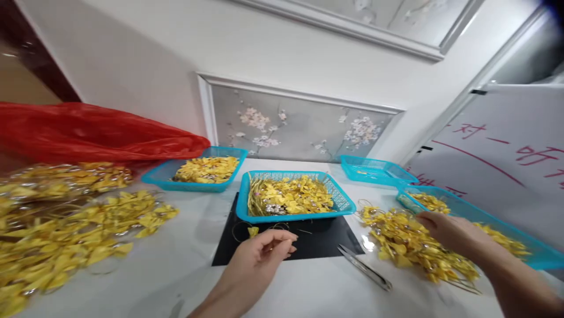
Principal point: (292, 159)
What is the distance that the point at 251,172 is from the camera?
16.95 inches

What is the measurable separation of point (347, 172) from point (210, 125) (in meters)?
0.604

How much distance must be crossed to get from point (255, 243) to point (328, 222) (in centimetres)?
24.2

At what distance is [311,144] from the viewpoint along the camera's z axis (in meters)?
0.637

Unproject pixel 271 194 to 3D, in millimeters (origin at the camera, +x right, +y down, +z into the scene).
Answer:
(-58, 132, 396)

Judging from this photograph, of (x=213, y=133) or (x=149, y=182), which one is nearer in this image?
(x=149, y=182)

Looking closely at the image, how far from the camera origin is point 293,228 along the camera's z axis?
1.187ft

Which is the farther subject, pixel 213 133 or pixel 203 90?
pixel 213 133

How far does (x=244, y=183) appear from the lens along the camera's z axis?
0.379 meters

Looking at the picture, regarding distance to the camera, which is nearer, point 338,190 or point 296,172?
point 338,190

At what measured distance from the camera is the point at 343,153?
693mm

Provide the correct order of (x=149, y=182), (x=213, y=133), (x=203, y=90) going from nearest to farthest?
(x=149, y=182), (x=203, y=90), (x=213, y=133)

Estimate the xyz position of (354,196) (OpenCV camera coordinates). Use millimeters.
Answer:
(223, 176, 505)

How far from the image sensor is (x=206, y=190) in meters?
0.390

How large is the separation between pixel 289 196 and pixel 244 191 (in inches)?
4.79

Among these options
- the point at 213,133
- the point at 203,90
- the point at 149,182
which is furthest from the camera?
the point at 213,133

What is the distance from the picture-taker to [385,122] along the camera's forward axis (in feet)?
2.029

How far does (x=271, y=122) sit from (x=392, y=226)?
0.550 metres

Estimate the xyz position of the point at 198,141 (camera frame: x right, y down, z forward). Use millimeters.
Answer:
(-338, -88, 505)

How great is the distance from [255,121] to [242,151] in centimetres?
16.5

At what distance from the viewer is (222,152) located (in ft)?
1.938

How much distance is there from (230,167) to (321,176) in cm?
32.7

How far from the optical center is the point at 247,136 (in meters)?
0.572
